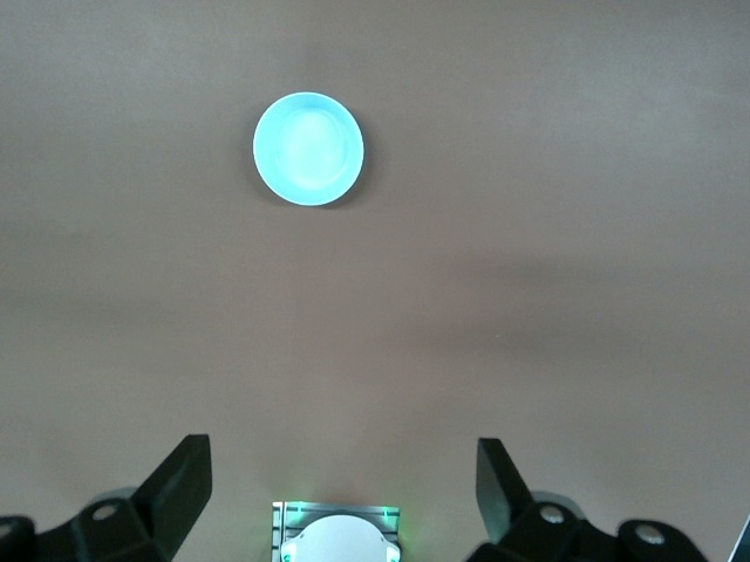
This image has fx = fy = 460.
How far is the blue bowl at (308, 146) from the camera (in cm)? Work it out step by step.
Physical span ~ 12.2 cm
Opposite edges: (308, 93), (308, 205)
Span in pixels = 205 - 93 = 112 px
Depth = focal length * physical span / span in pixels = 460 * 12.2 / 112 = 50.1 cm
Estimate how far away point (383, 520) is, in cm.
68.6
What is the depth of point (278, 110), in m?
0.497
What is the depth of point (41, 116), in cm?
51.0
